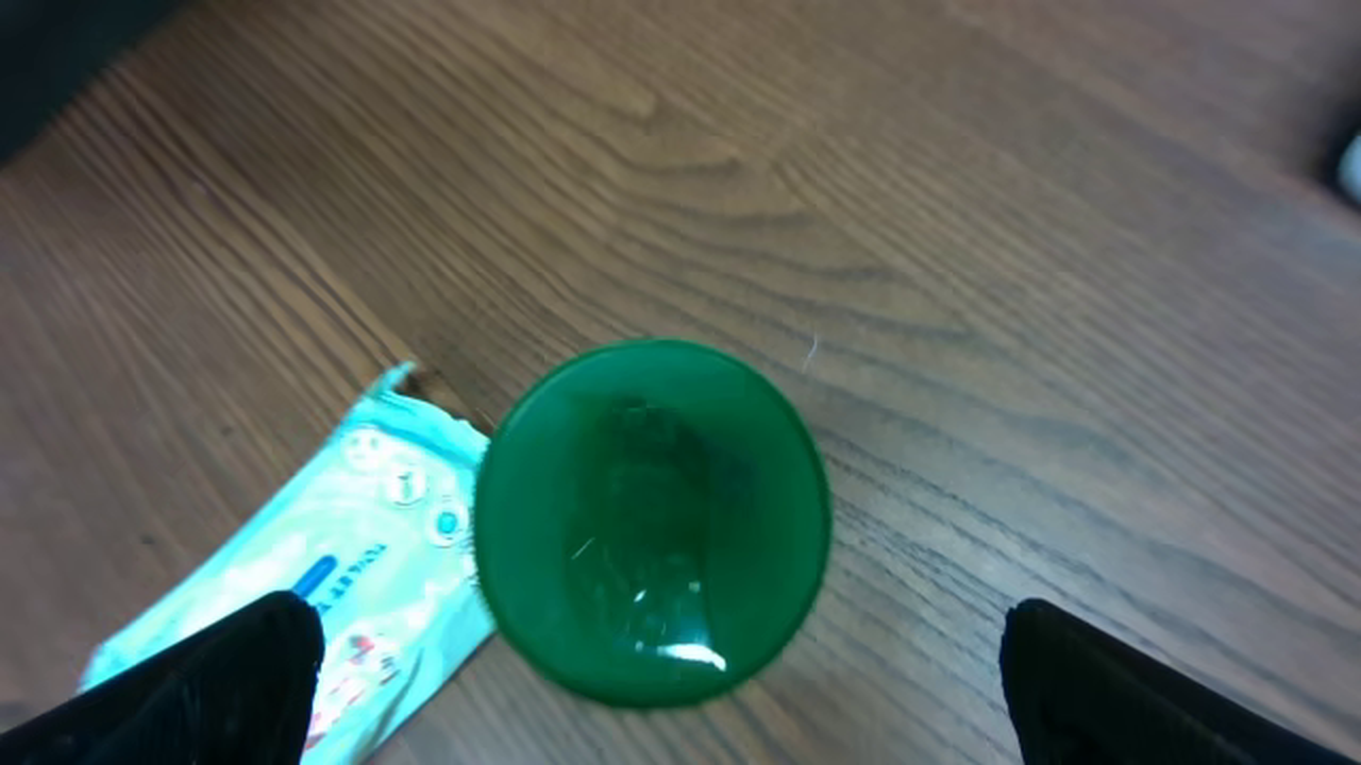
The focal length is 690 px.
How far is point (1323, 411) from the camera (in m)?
0.19
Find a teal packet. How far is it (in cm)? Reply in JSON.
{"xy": [356, 540], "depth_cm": 18.3}
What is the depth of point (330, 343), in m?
0.23
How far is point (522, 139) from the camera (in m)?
0.25
